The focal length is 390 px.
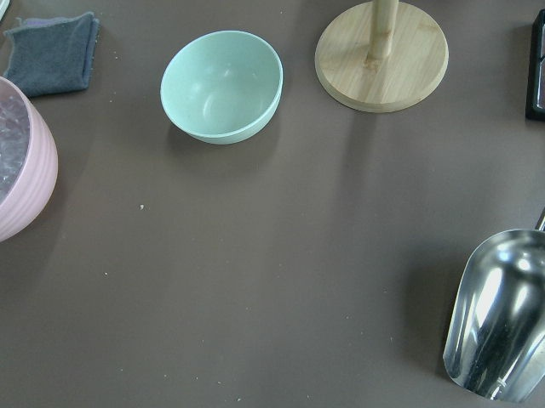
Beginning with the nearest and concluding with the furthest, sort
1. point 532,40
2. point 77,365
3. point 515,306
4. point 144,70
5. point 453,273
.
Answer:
point 515,306 → point 453,273 → point 77,365 → point 532,40 → point 144,70

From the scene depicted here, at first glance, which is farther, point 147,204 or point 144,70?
point 144,70

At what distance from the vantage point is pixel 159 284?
415 mm

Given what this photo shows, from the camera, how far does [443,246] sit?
38.3 cm

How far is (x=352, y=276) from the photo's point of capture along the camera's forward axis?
38.7 centimetres

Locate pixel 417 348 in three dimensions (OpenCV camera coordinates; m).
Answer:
(0.131, 0.133, 0.358)

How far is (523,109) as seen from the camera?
416mm

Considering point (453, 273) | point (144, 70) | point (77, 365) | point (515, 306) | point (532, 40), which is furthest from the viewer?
point (144, 70)

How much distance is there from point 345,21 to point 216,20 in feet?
0.56

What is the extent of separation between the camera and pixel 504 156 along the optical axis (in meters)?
0.40

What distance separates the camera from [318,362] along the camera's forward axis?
0.37 m

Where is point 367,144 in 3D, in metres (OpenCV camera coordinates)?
(0.103, -0.064, 0.431)

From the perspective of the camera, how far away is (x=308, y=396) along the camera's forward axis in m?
0.36

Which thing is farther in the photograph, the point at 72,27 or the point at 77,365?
the point at 72,27

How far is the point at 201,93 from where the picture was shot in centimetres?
46.4

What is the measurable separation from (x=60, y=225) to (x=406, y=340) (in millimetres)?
394

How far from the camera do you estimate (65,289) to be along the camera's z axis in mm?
430

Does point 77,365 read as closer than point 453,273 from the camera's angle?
No

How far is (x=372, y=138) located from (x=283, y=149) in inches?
3.85

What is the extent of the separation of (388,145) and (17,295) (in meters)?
0.44

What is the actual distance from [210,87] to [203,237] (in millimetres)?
180

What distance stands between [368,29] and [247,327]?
364 mm

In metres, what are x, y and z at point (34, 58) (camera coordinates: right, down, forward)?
(-0.328, -0.199, 0.538)
